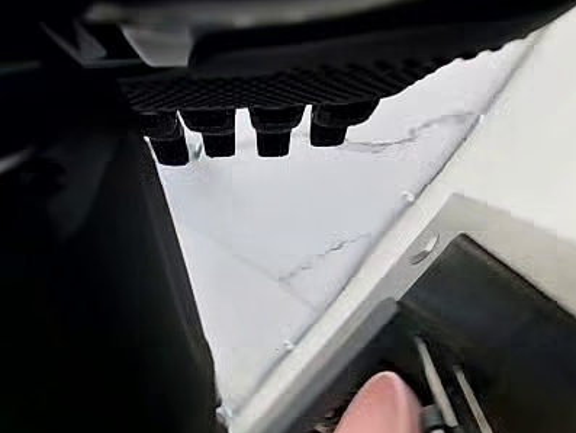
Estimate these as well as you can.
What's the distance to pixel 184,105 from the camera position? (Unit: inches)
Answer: 3.3 in
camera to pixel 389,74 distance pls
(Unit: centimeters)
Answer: 7.7 cm
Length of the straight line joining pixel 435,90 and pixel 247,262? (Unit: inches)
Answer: 10.4 in
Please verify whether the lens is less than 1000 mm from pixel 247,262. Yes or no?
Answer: yes
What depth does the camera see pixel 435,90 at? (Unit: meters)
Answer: 0.451 m
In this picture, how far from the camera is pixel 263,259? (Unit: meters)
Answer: 0.497 m
